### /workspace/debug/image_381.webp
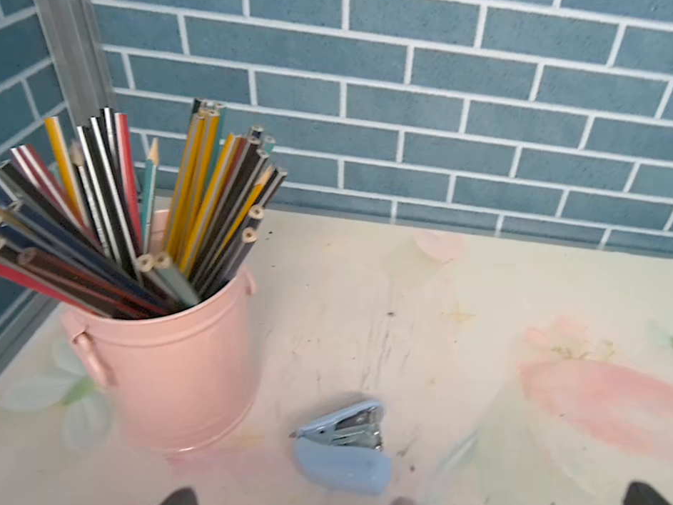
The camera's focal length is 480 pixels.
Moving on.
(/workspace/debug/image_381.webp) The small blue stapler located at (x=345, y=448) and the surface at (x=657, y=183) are 42 centimetres apart.
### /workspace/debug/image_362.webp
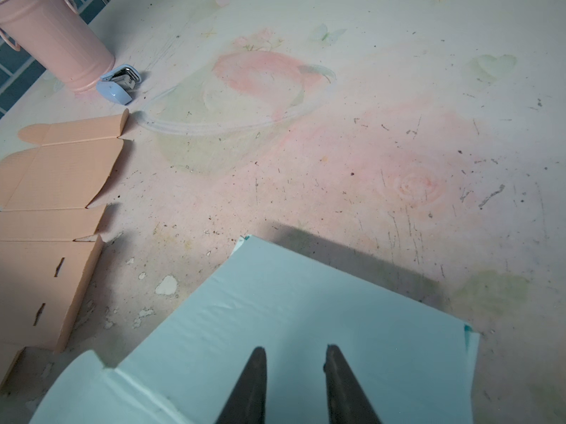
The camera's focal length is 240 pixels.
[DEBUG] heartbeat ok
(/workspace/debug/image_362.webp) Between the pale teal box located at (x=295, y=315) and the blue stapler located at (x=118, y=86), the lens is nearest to the pale teal box.
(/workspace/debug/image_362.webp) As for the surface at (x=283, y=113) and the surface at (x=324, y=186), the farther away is the surface at (x=283, y=113).
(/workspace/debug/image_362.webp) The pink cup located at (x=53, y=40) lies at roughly 36 centimetres from the camera.
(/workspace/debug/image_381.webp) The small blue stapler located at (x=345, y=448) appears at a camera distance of 31 centimetres.
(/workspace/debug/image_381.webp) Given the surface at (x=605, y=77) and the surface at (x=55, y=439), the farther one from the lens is the surface at (x=605, y=77).
